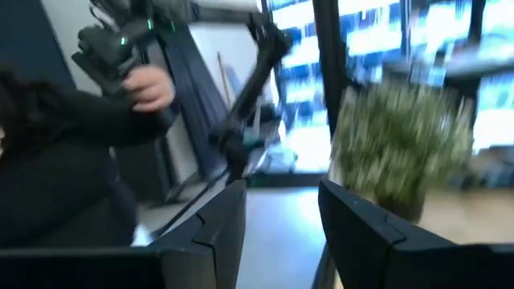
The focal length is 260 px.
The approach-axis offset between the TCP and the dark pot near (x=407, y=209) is 22.7 centimetres.
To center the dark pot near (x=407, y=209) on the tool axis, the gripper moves 20.2 centimetres to the right and 16.7 centimetres down.
